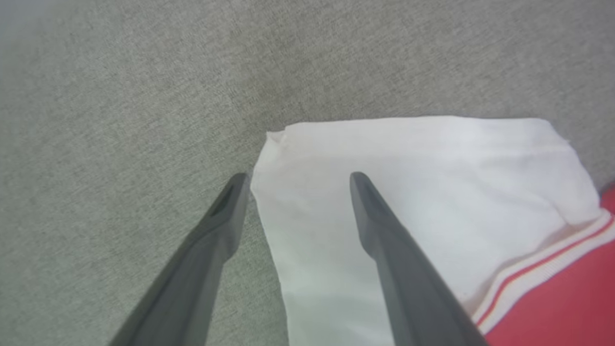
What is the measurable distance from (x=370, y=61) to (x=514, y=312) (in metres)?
0.14

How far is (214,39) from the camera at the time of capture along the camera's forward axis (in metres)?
0.11

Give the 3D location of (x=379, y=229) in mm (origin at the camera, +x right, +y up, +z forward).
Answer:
(22, -17, 77)

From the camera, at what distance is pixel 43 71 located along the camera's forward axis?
121mm

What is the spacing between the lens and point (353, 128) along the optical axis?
115 mm

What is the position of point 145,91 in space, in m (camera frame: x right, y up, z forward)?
(-0.075, 0.038, 0.117)

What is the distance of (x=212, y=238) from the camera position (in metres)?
0.08

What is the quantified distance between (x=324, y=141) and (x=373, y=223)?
1.95 inches

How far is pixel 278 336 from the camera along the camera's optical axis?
122 millimetres

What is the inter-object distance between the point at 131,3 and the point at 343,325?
0.18 metres

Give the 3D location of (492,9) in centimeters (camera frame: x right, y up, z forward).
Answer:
(8.4, 7.4, 10.7)

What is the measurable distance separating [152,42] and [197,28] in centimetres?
2.3

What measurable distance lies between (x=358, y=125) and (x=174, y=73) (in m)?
0.09

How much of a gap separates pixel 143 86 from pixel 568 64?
19.8cm

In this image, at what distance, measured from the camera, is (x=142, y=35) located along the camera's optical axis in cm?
11.6

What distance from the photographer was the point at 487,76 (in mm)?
109

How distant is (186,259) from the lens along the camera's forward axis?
0.225 ft

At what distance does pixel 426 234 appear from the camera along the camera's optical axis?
11.5 centimetres
